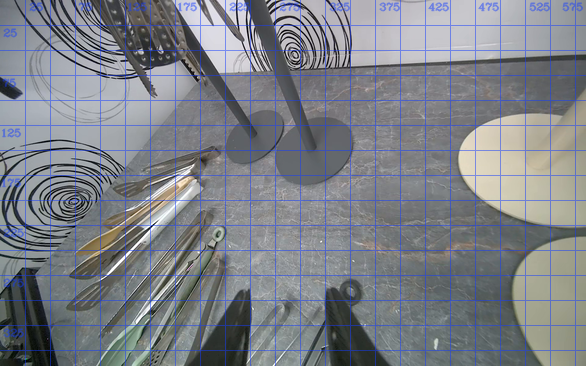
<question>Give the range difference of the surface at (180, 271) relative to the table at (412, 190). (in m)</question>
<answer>0.054 metres</answer>
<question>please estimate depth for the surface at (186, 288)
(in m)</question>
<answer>0.306 metres</answer>
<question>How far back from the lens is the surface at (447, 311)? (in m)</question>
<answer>0.201 metres</answer>
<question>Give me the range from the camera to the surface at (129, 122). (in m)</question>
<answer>0.649 metres</answer>
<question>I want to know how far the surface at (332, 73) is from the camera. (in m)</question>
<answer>0.455 metres</answer>
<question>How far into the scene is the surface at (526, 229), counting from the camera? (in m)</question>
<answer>0.208 metres</answer>
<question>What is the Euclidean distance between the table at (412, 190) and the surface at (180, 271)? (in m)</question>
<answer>0.357 metres</answer>
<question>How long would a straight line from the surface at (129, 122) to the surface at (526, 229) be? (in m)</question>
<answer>0.892 metres</answer>
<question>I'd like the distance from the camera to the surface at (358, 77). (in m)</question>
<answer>0.416 metres</answer>
